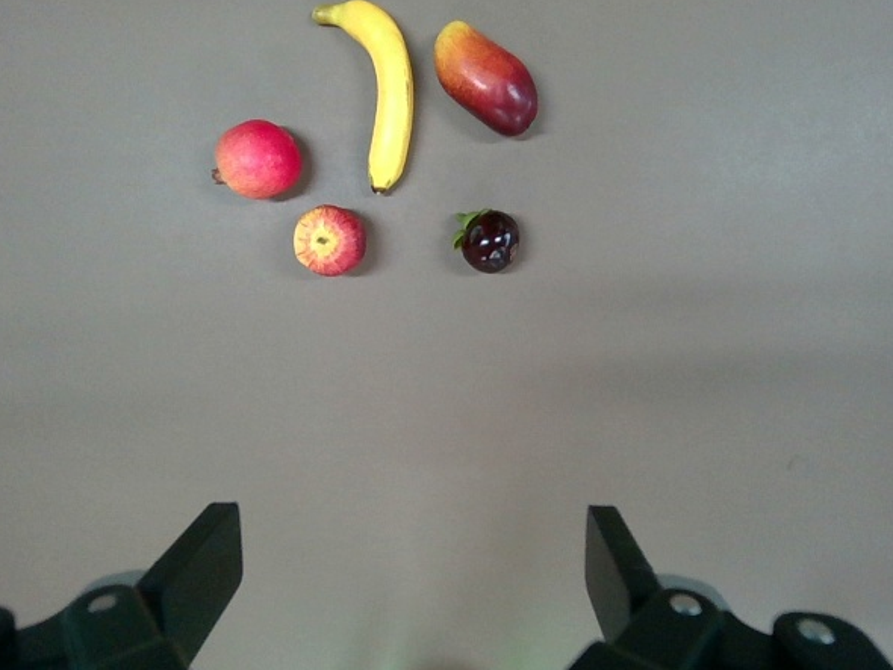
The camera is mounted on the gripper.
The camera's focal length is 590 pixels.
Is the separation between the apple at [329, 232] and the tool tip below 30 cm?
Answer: no
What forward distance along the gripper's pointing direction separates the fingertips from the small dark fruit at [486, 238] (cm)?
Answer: 40.7 cm
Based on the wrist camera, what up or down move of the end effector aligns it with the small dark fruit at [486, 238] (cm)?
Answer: 9.9 cm up
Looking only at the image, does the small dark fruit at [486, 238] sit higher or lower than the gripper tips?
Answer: higher
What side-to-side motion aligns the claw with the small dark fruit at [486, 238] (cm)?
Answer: 4.5 cm to the right
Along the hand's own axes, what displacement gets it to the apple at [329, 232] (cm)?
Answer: 10.5 cm to the left; 10.5 cm up; 40.2 cm forward
